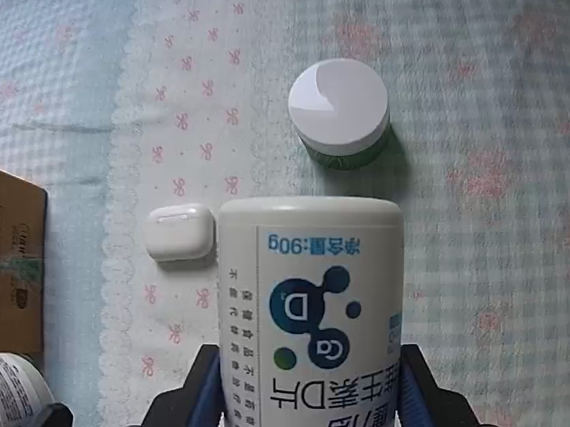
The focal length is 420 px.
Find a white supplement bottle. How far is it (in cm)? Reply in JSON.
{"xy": [311, 272], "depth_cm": 8.7}
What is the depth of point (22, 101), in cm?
39.1
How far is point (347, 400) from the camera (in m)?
0.09
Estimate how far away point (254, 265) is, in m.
0.09
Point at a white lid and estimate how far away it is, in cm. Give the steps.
Position in the image: (337, 100)
Opposite edges: (288, 107), (388, 107)
Span in pixels = 388 - 288 = 100 px
True span ≈ 6.7 cm
Depth = focal length * true span / span in pixels = 420 * 6.7 / 100 = 28.1 cm
